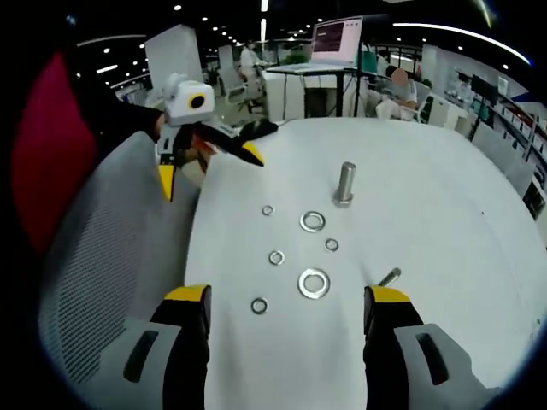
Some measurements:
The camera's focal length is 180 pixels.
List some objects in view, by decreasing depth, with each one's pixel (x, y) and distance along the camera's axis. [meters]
silver metal bolt: [343, 197]; 0.251 m
metal washer: [332, 245]; 0.220 m
metal washer: [276, 257]; 0.215 m
metal washer: [310, 272]; 0.198 m
metal washer: [259, 305]; 0.175 m
silver metal bolt: [396, 272]; 0.125 m

